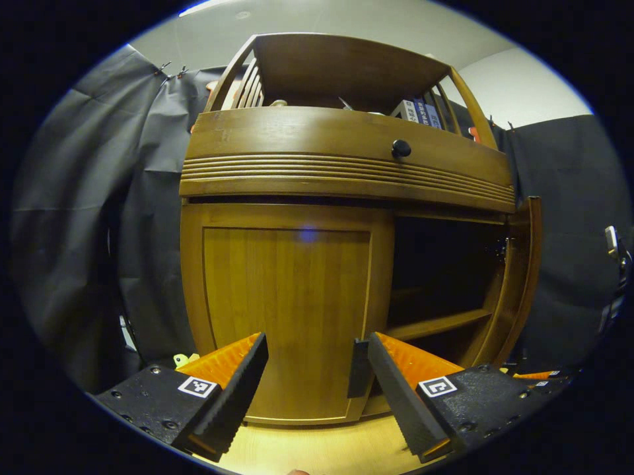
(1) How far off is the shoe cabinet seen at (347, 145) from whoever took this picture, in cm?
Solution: 22.6 cm.
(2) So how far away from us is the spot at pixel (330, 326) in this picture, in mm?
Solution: 240 mm.
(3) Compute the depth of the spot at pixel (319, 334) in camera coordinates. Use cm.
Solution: 23.9 cm.
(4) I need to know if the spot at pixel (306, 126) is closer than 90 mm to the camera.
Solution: Nope.
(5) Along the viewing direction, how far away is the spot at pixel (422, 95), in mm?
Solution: 498 mm.
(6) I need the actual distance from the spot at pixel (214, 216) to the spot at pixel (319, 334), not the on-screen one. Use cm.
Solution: 20.3 cm.
